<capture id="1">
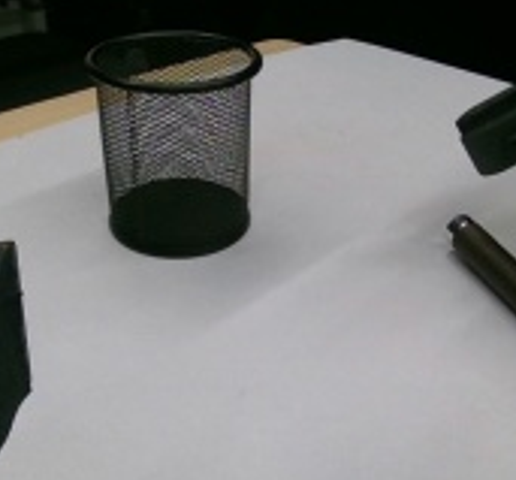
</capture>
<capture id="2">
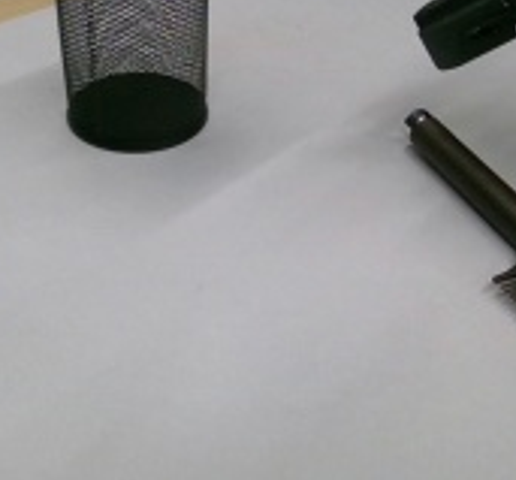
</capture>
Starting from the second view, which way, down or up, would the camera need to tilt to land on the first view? Up.
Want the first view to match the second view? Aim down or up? Down.
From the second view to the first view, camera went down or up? Up.
